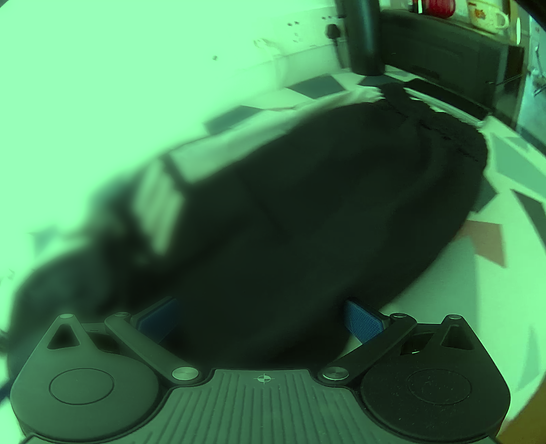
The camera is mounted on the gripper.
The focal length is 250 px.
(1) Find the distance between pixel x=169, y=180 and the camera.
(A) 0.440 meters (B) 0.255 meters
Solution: (B) 0.255 meters
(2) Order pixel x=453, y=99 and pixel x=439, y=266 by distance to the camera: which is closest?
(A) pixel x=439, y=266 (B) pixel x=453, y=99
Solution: (A) pixel x=439, y=266
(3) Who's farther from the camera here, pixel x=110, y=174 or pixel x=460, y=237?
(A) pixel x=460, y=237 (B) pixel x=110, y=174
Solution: (B) pixel x=110, y=174
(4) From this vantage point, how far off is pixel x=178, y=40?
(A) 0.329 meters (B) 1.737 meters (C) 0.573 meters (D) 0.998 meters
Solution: (A) 0.329 meters
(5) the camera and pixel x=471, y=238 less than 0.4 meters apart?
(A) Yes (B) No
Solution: (A) Yes
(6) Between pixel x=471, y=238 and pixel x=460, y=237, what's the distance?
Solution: 0.013 meters.
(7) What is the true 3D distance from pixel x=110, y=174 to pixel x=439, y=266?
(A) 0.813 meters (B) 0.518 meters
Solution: (B) 0.518 meters
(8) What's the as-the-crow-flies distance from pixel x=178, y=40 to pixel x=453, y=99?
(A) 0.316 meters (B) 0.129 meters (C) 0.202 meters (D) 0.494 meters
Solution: (D) 0.494 meters
